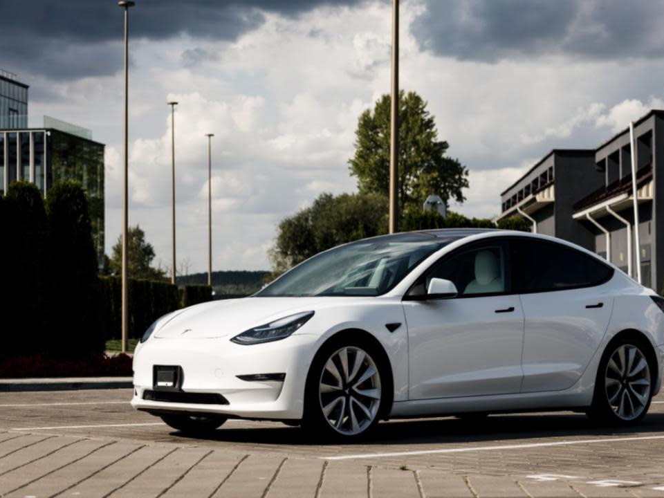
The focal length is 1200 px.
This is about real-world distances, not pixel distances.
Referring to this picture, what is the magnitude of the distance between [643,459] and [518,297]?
223 centimetres

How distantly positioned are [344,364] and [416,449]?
82cm

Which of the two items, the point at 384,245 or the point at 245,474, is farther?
the point at 384,245

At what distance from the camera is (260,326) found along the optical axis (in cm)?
860

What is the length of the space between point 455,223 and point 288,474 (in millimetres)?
34120

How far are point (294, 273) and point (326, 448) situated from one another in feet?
7.82

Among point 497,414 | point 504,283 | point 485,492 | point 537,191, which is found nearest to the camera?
point 485,492

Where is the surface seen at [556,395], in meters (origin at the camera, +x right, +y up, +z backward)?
(1.87, -1.22, -10.01)

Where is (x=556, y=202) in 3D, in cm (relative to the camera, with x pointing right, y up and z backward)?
(1068, 222, -5711)

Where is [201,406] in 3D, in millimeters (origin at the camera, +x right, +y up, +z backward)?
(-938, -1133, -8653)

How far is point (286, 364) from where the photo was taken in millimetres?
8431

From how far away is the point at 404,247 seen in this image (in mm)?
9935

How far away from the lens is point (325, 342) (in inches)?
339

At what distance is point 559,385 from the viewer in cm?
1001

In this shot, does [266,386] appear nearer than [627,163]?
Yes

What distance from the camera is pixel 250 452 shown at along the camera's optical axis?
8.10 meters

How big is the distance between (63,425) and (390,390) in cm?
300

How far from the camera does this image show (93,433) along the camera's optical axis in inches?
372

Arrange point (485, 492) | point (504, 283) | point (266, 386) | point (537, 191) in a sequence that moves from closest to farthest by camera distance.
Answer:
point (485, 492)
point (266, 386)
point (504, 283)
point (537, 191)

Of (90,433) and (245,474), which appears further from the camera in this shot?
(90,433)

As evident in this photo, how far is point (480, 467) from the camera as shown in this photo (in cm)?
739

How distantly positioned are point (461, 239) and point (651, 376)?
225 centimetres

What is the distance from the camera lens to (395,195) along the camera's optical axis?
78.4ft
